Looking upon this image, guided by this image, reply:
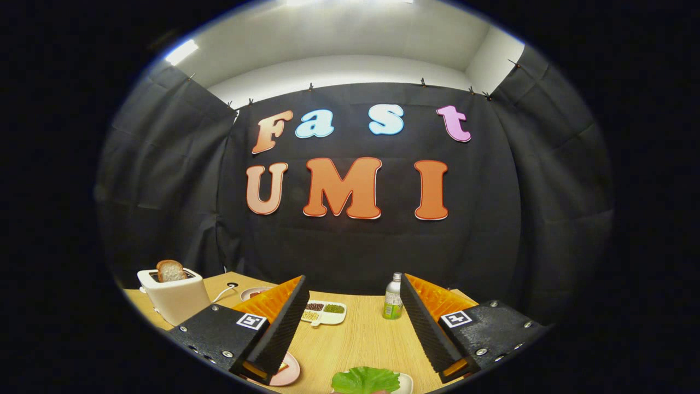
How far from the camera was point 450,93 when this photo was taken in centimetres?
79.8

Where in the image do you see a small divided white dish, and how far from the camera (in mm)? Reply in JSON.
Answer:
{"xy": [324, 313], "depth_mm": 455}

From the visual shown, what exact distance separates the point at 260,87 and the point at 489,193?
1895 millimetres

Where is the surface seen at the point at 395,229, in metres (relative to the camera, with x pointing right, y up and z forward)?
(0.175, -0.126, 0.756)

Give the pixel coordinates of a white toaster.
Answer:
[173, 295]

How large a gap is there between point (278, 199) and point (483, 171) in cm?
106.8

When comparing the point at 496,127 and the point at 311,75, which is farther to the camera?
the point at 311,75

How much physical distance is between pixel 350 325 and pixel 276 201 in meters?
0.745

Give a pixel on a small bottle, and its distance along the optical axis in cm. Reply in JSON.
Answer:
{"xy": [392, 295], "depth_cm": 43.4}

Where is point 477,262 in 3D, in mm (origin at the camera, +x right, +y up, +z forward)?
(593, -326, 676)

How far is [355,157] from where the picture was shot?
825 millimetres

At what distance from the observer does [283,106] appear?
958 mm

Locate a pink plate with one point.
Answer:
(289,371)

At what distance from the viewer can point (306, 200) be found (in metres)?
0.842

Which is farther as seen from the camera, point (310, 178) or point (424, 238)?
point (310, 178)

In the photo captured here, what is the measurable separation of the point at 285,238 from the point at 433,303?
0.862 m

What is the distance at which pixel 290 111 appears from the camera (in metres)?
0.937

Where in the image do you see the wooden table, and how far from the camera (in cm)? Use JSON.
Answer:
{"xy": [355, 333], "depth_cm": 36.0}

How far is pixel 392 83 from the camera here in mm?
863

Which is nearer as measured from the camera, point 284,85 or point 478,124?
point 478,124

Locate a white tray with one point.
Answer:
(406, 383)

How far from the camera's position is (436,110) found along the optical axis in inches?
31.24

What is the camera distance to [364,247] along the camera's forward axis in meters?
0.767
